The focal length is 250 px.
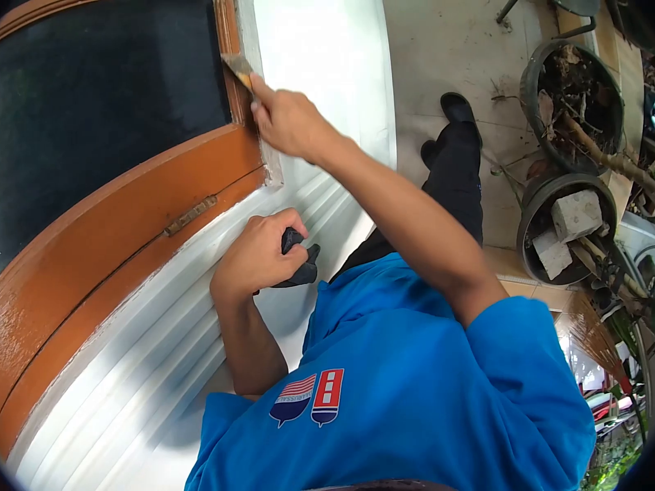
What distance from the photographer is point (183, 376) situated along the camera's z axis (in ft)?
0.827

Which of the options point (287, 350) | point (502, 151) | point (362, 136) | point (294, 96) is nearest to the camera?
point (294, 96)

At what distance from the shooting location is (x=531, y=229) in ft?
1.776

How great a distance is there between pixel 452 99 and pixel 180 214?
2.996 ft

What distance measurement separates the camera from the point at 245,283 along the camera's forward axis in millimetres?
256

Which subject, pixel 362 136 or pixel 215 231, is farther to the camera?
pixel 362 136

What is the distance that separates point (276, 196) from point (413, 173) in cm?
84.8

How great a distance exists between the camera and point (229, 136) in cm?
29.8

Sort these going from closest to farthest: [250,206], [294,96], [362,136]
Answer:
[294,96] < [250,206] < [362,136]

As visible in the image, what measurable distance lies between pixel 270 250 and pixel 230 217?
9.4 cm

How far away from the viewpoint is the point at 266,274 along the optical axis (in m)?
0.264

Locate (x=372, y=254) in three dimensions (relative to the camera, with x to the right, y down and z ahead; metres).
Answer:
(0.106, 0.022, 0.595)

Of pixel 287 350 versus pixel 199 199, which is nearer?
pixel 199 199

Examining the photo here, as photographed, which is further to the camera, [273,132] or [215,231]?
[215,231]

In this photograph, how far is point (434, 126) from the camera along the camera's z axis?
879mm

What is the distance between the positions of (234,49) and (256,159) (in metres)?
0.177

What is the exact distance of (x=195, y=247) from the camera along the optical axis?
26.9 centimetres

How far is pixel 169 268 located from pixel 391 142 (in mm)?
690

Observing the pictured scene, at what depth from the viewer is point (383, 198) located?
0.258m

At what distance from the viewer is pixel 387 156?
28.20 inches

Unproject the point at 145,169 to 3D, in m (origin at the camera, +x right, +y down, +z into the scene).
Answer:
(-0.189, -0.077, 0.203)

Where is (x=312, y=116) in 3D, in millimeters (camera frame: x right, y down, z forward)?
(-16, -142, 253)

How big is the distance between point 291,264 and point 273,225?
48 mm
